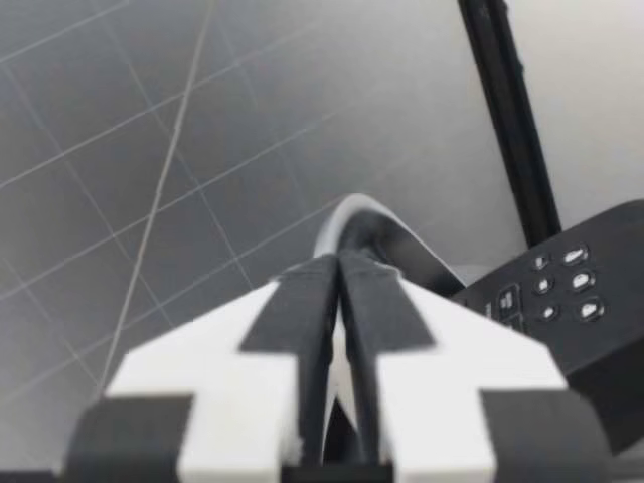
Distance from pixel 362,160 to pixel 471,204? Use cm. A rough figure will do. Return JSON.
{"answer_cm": 9}
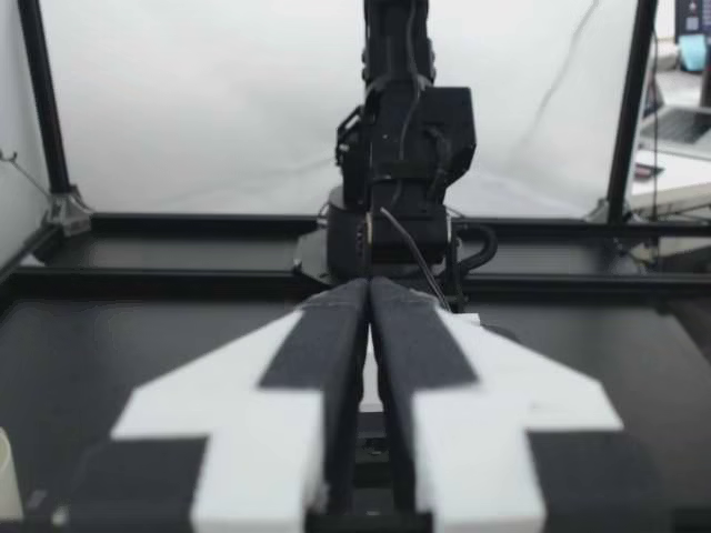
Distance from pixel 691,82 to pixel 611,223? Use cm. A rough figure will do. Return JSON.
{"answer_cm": 80}
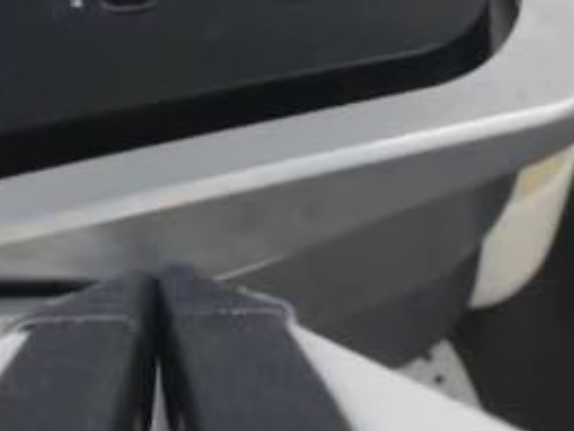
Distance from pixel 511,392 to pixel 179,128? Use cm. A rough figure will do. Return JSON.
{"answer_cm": 31}
